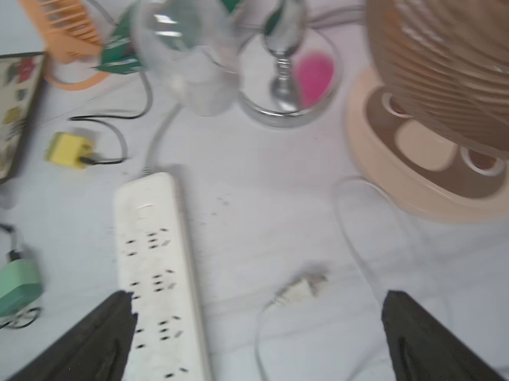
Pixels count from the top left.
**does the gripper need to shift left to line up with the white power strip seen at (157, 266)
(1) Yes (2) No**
(1) Yes

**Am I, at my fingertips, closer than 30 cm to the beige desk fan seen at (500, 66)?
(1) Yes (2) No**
(1) Yes

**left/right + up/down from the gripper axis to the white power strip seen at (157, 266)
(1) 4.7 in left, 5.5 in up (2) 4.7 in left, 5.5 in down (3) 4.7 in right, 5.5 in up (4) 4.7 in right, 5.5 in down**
(2) 4.7 in left, 5.5 in down

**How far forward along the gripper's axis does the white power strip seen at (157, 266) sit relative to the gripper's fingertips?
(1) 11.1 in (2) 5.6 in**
(2) 5.6 in

